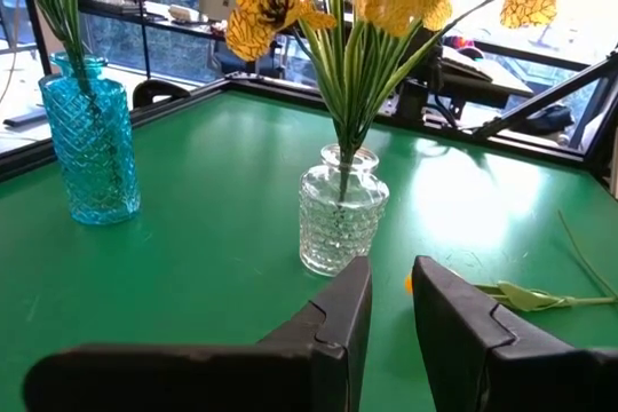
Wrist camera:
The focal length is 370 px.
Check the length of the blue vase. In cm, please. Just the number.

13.6

